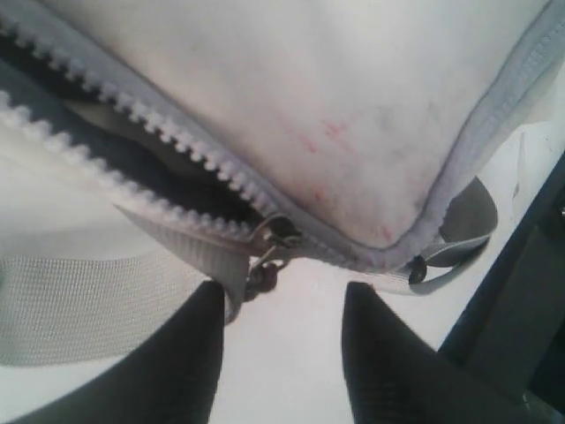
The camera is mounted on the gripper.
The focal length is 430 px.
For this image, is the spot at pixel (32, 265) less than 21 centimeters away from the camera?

yep

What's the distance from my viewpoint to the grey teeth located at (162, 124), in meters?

0.097 meters

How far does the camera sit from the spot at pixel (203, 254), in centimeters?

10.8 centimeters

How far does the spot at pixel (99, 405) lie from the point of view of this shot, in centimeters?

6.2 centimeters

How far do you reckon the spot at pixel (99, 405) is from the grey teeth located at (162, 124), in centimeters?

5.7 centimeters

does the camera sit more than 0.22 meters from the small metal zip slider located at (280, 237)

nope

